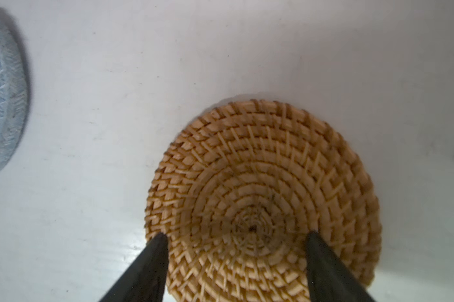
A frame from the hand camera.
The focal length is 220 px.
Prompt: So is the round tan rattan coaster at x=263, y=169 left of the fingers, or right of them?
Response: right

Prompt: What's the depth to the round tan rattan coaster at x=263, y=169, in millimetres?
Response: 99 millimetres

Prompt: In the wrist-mounted camera's frame, is an up or a down shift needed to point at the round tan rattan coaster at x=263, y=169?
Response: up

